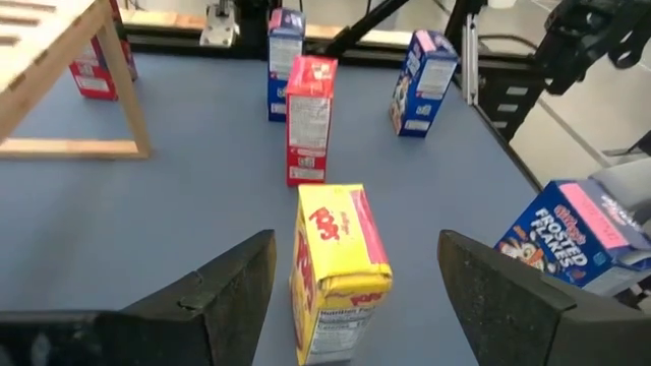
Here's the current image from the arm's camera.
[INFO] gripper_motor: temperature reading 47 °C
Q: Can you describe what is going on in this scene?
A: Several small cereal boxes in different colours stand on a blue-grey surface, with dark gripper jaws in the foreground. A wooden frame is at the left, and black equipment and metal rails are around the far and right edges.
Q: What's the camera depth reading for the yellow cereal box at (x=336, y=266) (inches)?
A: 6.4 inches
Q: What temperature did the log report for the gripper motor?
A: The log reported a gripper motor temperature of 47 °C.
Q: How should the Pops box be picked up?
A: Grip it gently by opposite sides so the thin box doesn't get crushed.
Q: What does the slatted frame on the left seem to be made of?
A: It seems to be made of light-coloured wood.
